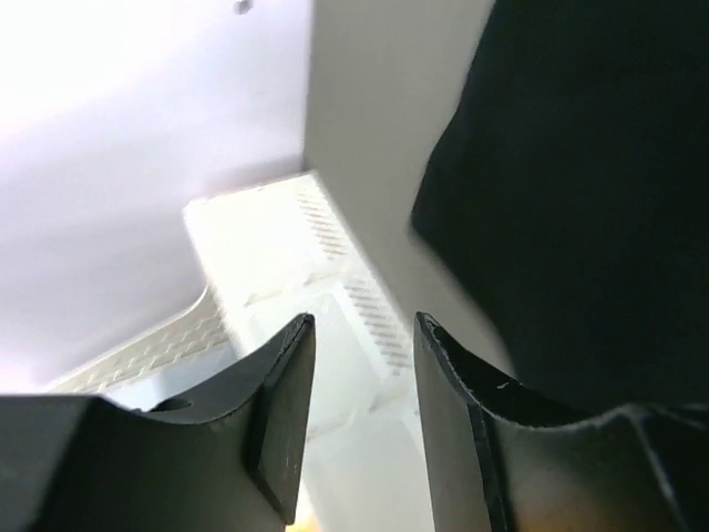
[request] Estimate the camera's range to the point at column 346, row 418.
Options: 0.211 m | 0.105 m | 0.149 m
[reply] 0.211 m
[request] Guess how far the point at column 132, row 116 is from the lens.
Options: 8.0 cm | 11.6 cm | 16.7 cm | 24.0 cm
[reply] 24.0 cm
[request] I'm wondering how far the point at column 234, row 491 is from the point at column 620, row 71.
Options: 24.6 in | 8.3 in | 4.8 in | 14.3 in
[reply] 4.8 in
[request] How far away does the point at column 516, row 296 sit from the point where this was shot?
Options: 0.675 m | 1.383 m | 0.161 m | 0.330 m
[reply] 0.161 m
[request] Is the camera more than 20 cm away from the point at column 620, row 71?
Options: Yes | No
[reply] No
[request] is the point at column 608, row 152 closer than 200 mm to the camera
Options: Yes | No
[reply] Yes
